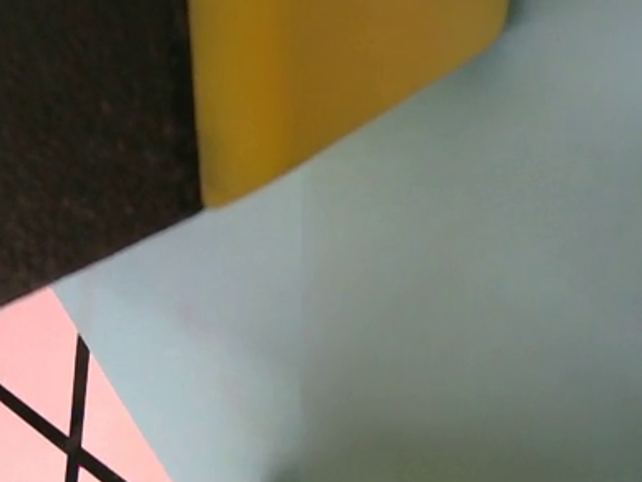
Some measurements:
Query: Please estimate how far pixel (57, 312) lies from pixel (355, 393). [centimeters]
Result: 6.5 cm.
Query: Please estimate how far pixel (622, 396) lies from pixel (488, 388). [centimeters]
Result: 1.3 cm.
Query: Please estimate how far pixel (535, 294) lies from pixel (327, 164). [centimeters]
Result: 2.9 cm.
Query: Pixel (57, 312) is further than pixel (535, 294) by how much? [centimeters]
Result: 4.8 cm.
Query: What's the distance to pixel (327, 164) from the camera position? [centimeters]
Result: 8.2 cm.
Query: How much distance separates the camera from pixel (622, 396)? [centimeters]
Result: 6.5 cm.
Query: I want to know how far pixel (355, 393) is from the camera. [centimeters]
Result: 8.2 cm.
